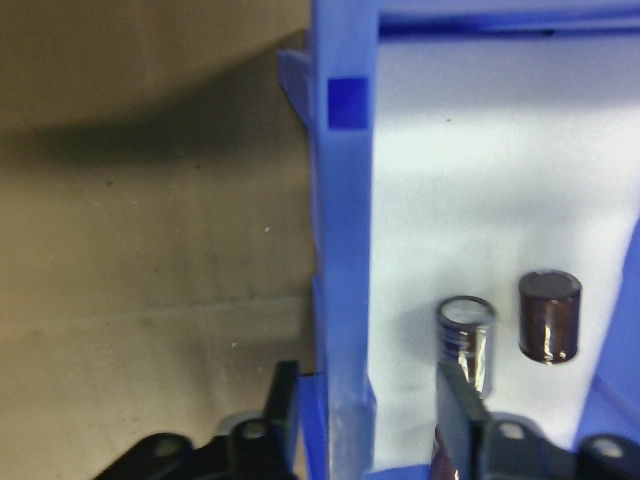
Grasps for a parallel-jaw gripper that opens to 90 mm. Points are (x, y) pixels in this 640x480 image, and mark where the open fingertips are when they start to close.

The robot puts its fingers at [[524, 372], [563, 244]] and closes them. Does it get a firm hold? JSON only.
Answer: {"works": true}

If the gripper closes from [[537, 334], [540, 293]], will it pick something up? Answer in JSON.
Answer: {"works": false, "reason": "too_narrow"}

